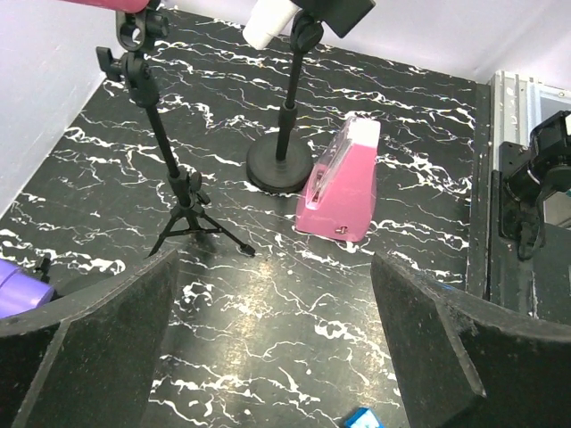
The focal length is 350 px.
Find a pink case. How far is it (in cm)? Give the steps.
Pixel: (335, 205)
Edge pixels: (313, 170), (375, 184)
Size in pixels = √((375 − 313)² + (184 − 170)²) = 64 px
Physical size ≈ 8.7 cm
Depth = focal length × physical size / size in pixels = 350 × 8.7 / 64 = 47.6 cm
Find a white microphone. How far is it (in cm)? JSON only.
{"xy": [270, 17], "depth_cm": 30.0}
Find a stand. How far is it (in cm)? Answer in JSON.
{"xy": [278, 165], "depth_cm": 57.0}
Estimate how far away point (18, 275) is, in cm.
19.2
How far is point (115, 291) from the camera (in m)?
0.096
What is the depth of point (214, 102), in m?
0.652
